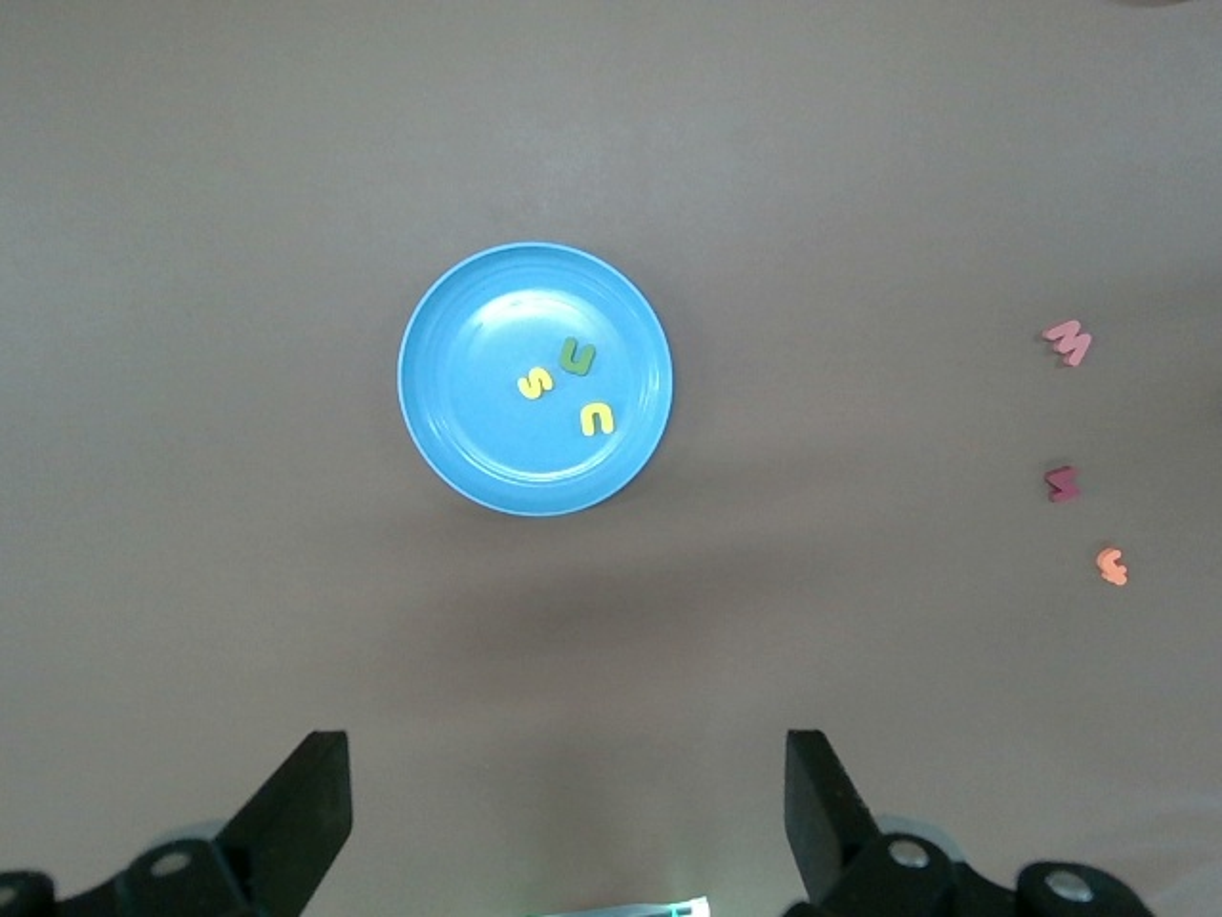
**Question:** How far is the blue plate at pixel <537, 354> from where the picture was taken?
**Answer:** Around 54.7 centimeters.

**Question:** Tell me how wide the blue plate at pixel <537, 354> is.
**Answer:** Approximately 19.5 centimeters.

